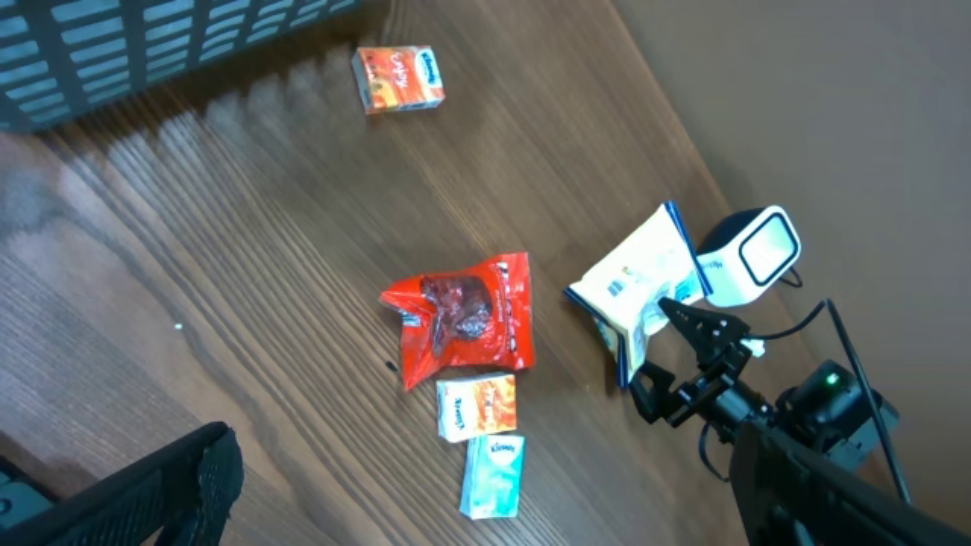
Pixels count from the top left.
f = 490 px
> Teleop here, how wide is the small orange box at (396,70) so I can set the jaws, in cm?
Maybe 7.5 cm.
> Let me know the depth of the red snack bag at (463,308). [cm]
42.5 cm, roughly.
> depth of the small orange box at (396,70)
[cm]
It's about 43.6 cm away.
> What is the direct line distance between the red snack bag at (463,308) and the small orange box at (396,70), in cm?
My estimate is 21.9 cm.
